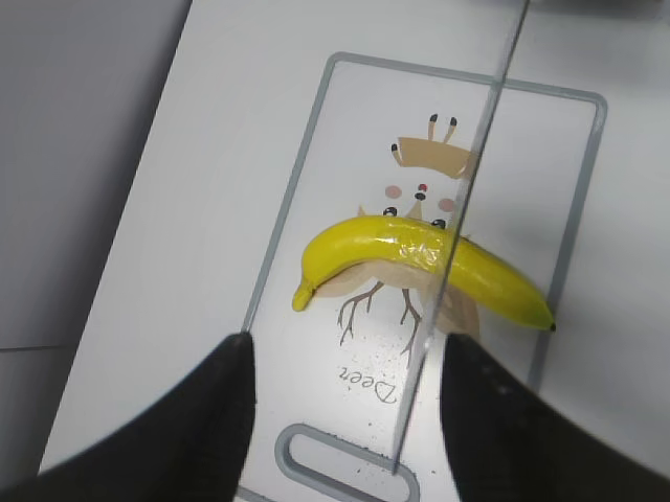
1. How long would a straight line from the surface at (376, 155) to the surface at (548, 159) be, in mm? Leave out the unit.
126
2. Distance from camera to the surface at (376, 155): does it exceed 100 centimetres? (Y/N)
N
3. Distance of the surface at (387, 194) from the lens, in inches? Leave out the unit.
15.7
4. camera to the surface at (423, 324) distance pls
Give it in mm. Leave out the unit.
379
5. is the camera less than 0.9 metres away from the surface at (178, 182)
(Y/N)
Y
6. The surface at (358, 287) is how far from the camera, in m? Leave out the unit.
0.394
